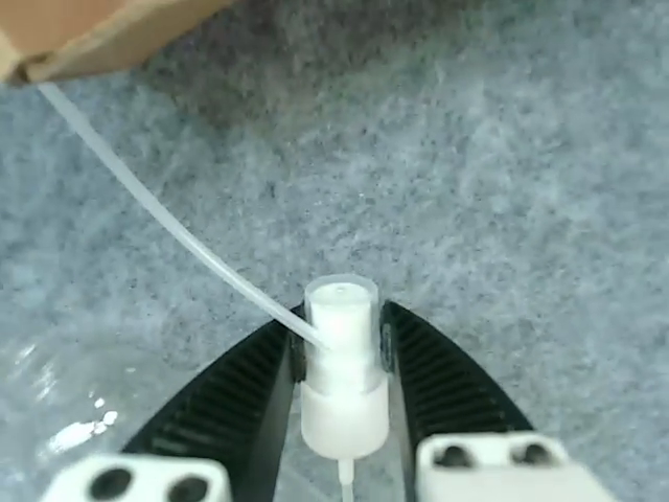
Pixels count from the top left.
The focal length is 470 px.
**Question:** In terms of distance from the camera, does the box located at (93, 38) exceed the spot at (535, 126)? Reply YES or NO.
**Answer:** NO

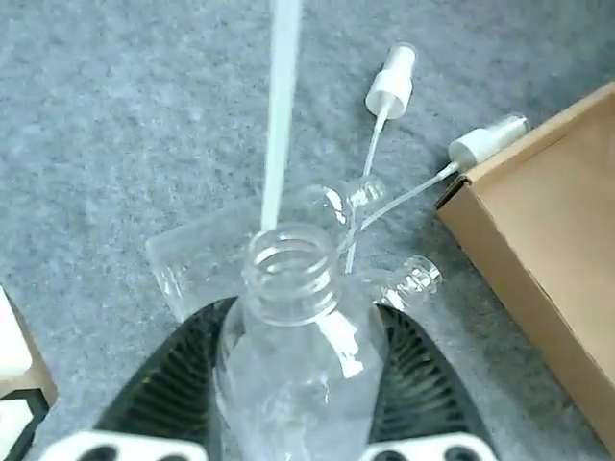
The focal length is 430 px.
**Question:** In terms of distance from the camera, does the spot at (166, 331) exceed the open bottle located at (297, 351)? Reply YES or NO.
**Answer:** YES

